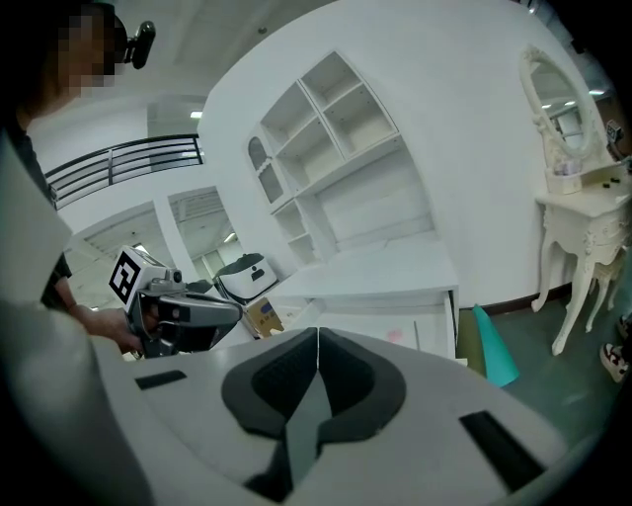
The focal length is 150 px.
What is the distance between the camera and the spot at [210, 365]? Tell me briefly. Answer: Depth: 4.6 centimeters.
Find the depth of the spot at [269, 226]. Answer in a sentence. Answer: The camera is 159.7 centimeters from the spot at [269, 226].
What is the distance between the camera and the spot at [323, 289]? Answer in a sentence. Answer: It's roughly 67.1 centimeters from the lens.
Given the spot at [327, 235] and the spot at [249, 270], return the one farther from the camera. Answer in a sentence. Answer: The farther one is the spot at [249, 270].
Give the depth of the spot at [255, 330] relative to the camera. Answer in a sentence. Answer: It's roughly 117.5 centimeters from the lens.
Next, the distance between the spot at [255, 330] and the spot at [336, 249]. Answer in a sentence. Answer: The distance is about 99.3 centimeters.
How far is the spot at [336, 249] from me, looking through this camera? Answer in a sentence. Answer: The depth is 115.4 centimeters.
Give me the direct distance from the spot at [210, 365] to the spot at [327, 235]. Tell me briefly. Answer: 108.2 centimeters or so.
